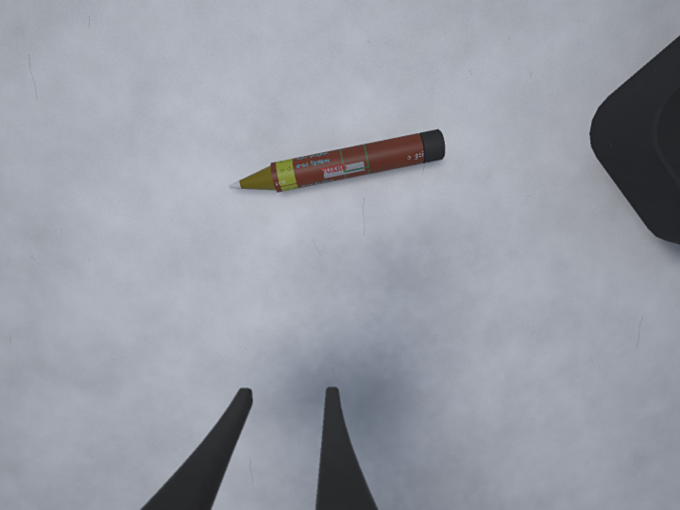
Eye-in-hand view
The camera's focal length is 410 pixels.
The camera's distance to the marker at x=348, y=162 comes out to 9 in.
The camera's distance to the spot at x=317, y=272 comes out to 11 in.
The camera's distance to the spot at x=239, y=38 comes out to 9 in.
The camera's distance to the spot at x=554, y=6 comes out to 9 in.
